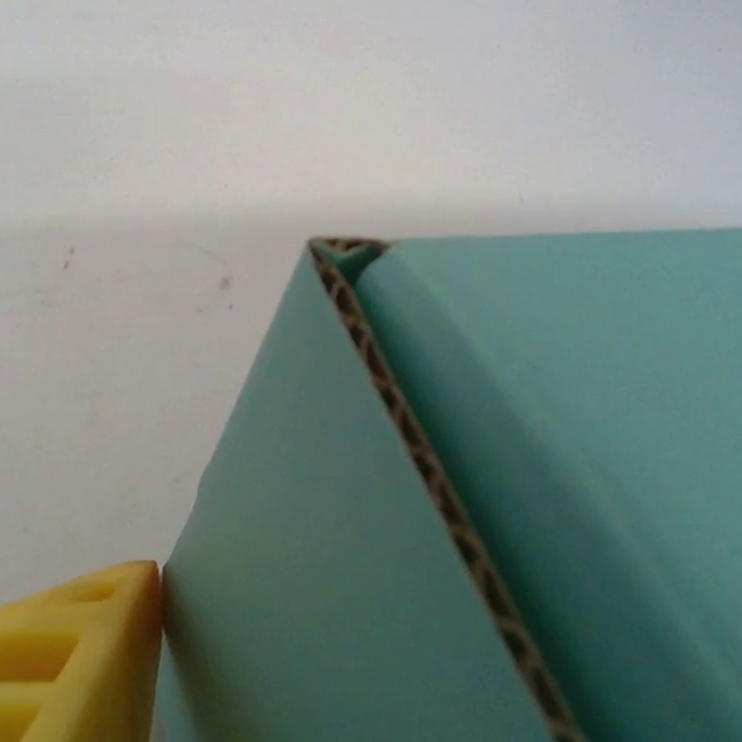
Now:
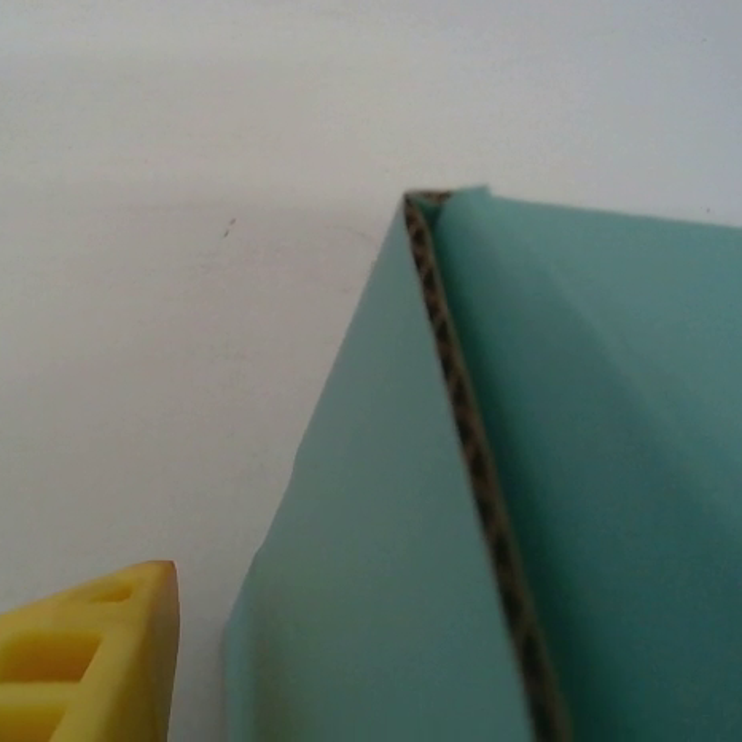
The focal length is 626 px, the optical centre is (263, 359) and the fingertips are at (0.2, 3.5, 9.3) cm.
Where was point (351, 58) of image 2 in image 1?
[174, 72]
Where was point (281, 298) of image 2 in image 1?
[132, 326]
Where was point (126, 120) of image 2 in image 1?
out of view
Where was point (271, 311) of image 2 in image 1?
[124, 341]
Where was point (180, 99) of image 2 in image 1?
out of view
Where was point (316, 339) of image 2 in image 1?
[174, 365]
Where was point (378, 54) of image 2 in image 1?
[202, 68]
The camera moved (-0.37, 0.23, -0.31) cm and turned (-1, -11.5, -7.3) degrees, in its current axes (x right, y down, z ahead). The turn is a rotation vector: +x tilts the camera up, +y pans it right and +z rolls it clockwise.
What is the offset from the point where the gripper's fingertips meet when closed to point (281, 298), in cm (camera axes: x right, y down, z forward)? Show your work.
Same point in image 1: (132, 326)
Lens distortion: small
With the camera's turn undone = (132, 326) rotated by (1, 11.5, 7.3) degrees = (265, 308)
Shift in x = 265 − 281 = -16 px
Pixels from centre = 265 − 263 = 2 px
Depth = (focal length × move right − pixels from centre × move ahead) / shift = (626 × (-0.37) − 2 × (-0.31)) / (-16) = (-231.62 − (-0.62)) / (-16) = -231 / (-16) = 14.4 cm
Right of the camera = (x − centre x) × depth / focal length = (281 − 263) × 14.4 / 626 = 0.4 cm
Down from the camera = (y − centre y) × depth / focal length = (298 − 359) × 14.4 / 626 = -1.4 cm
From the fingertips = (right, down, depth) − fingertips = (0.4, -1.4, 14.4) − (0.2, 3.5, 9.3) = (0.2, -4.9, 5.1) cm
Would the fingertips close on that exact spot? no
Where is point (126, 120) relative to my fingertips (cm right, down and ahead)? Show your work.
Same point in image 1: out of view, so can't triangulate
Depth by eye ≈ 16.9 cm
Right of the camera = (x − centre x) × depth / focal length = (126 − 263) × 16.9 / 626 = -3.7 cm
Down from the camera = (y − centre y) × depth / focal length = (120 − 359) × 16.9 / 626 = -6.5 cm
From the fingertips = (right, down, depth) − fingertips = (-3.7, -6.5, 16.9) − (0.2, 3.5, 9.3) = (-3.9, -10.0, 7.6) cm
Would the fingertips close on that exact spot? no
